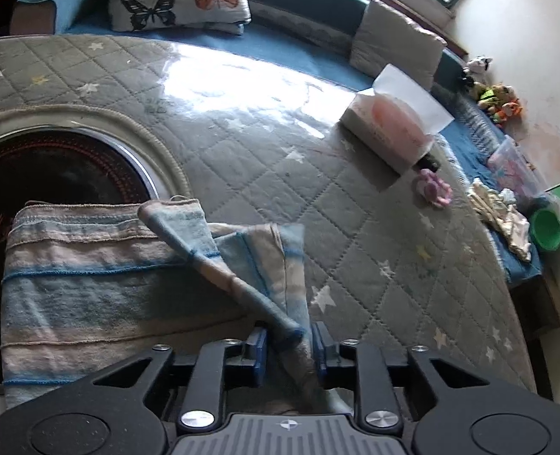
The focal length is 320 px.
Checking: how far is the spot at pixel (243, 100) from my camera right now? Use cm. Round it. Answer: 38
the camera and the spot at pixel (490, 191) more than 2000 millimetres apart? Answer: no
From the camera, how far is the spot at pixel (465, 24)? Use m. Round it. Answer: 1.92
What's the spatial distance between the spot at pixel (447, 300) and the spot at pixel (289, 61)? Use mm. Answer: 1290
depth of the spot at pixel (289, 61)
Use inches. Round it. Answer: 51
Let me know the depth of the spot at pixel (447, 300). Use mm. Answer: 329
